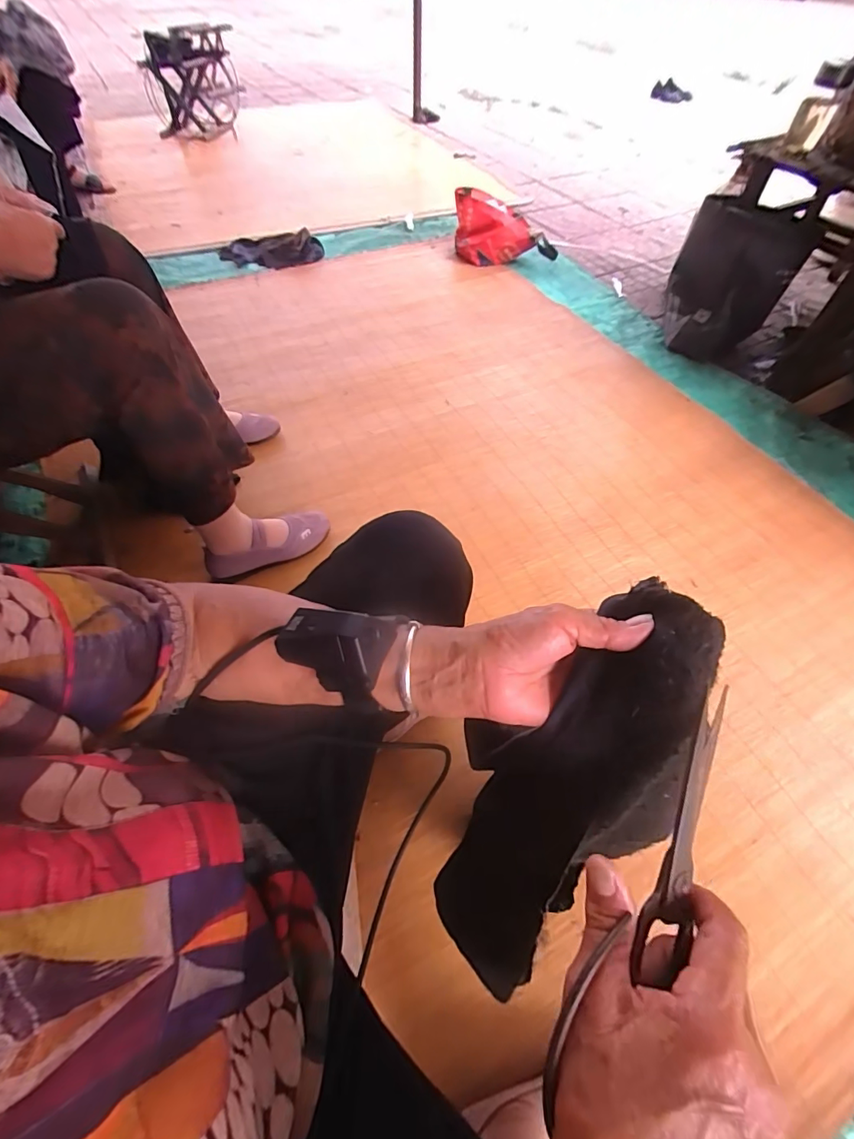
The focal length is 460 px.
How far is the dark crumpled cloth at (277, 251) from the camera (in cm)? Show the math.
Opposite edges: (220, 259), (322, 243)
True span: about 35.0 cm
Apparent span = sqrt((322 - 220)^2 + (259 - 243)^2) = 103 px
Distance = focal length * true span / apparent span = 460 * 35.0 / 103 = 156.3 cm
